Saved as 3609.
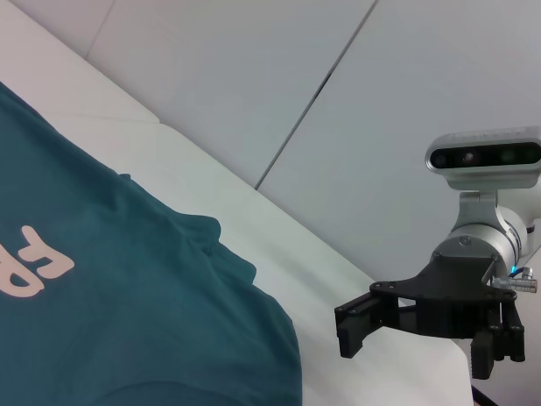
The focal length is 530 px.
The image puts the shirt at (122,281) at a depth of 412 millimetres.
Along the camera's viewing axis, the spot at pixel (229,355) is 413 millimetres out.
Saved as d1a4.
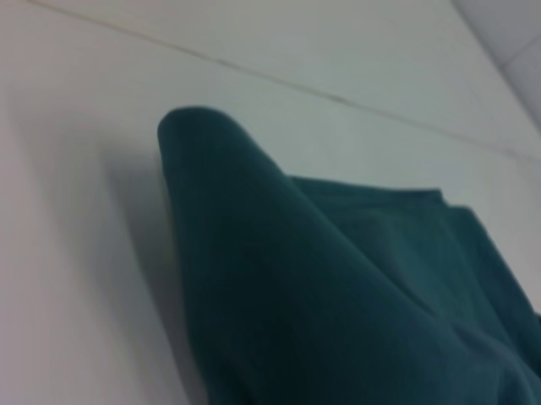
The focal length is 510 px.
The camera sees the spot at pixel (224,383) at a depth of 204 millimetres.
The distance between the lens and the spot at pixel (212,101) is 306 millimetres.
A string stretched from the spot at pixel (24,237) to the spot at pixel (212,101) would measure 150 millimetres.
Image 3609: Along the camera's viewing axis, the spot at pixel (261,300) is 504 millimetres out.
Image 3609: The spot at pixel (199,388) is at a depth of 359 millimetres.
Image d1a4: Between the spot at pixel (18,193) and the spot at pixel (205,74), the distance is 153 millimetres.
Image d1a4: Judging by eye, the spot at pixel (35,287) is 181 millimetres from the camera.
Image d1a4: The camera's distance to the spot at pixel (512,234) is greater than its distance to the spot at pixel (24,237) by 280 millimetres.
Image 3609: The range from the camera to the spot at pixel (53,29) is 958 millimetres.
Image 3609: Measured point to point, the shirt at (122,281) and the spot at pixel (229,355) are 101 millimetres apart.
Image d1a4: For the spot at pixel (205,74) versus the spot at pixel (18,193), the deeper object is the spot at pixel (205,74).
